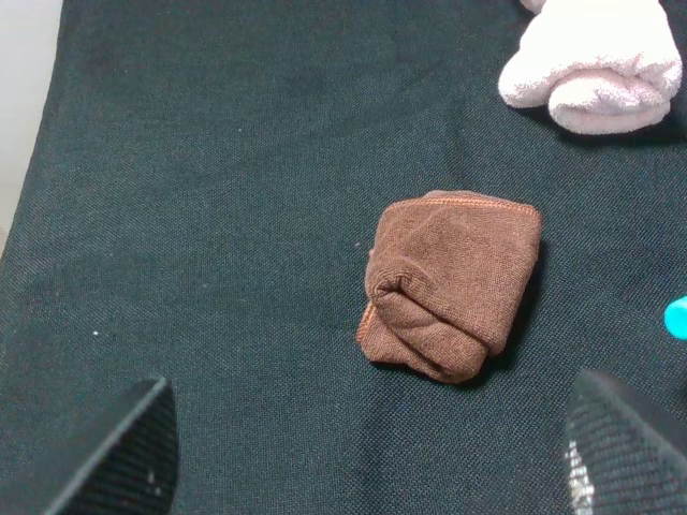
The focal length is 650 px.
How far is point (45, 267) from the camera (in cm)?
42.8
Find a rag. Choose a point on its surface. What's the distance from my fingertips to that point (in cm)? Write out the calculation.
Where the fingertips would meet: pixel (368, 419), depth ≈ 12.4 cm
Rag: pixel (451, 283), depth ≈ 36.1 cm
Forward = object depth − fingertip depth = 36.1 − 12.4 = 23.7 cm
Right of the fingertips ≈ 5.3 cm
Down from the fingertips ≈ -1.7 cm
Distance = √(forward² + right² + down²) = √(23.7² + 5.3² + (-1.7)²) = 24.3 cm
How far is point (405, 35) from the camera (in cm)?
52.6
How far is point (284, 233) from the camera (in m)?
0.434
